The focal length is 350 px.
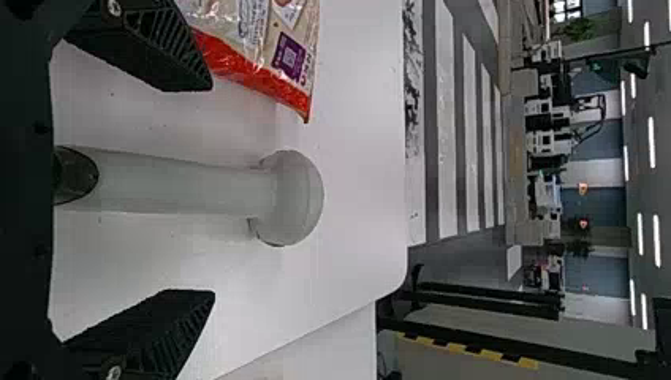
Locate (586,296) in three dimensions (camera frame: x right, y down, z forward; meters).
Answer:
(8.324, 3.678, 11.554)

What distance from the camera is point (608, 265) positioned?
37.111ft

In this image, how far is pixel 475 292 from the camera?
2327 millimetres

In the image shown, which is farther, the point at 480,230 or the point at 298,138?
the point at 480,230

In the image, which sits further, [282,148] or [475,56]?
[475,56]

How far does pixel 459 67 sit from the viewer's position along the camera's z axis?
3682 millimetres

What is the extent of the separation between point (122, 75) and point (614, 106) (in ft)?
47.412

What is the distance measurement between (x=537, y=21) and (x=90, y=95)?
11639 millimetres

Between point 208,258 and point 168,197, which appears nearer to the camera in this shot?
point 168,197

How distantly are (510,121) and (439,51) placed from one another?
12.657 ft

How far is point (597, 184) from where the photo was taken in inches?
457.84

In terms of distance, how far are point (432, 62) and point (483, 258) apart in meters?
2.628

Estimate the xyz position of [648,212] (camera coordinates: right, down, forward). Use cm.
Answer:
(796.8, 63.4, 884.3)

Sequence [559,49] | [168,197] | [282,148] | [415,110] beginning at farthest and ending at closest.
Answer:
[559,49] → [415,110] → [282,148] → [168,197]

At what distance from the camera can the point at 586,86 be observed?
1151.6 cm

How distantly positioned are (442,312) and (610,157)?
12.247m

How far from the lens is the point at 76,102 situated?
182mm

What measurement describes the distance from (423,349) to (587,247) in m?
12.553

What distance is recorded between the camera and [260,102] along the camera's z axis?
0.944 ft

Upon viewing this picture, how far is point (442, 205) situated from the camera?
3.045 meters

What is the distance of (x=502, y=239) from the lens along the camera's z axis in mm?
5554

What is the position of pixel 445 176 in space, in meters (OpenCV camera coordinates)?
(0.959, -0.110, 3.154)

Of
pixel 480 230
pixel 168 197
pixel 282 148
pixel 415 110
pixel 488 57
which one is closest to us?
pixel 168 197
